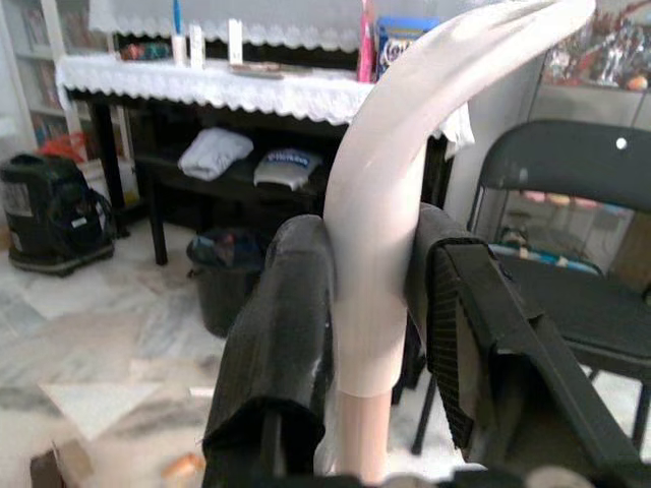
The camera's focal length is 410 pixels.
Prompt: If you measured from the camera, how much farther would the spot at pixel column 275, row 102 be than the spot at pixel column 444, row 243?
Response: around 46.5 in

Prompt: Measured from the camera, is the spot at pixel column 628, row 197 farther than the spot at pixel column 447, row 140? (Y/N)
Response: N

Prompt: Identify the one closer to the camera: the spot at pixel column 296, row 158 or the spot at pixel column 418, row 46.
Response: the spot at pixel column 418, row 46

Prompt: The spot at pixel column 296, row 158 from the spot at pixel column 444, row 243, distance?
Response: around 50.4 in

